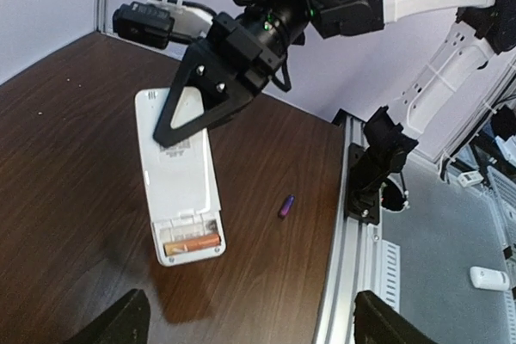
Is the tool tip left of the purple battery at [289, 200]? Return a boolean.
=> True
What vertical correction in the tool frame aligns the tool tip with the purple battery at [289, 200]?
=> Down: 153 millimeters
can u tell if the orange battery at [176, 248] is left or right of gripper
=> Left
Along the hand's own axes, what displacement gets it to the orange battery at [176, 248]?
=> Left: 55 millimeters, down: 57 millimeters and forward: 94 millimeters
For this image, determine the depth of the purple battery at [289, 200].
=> 439 millimeters
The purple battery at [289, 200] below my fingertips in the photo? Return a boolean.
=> False
